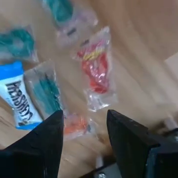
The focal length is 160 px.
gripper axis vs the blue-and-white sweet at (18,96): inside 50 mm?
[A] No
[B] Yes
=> [A]
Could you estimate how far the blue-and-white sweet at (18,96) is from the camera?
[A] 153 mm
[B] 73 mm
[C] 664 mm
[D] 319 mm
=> [A]
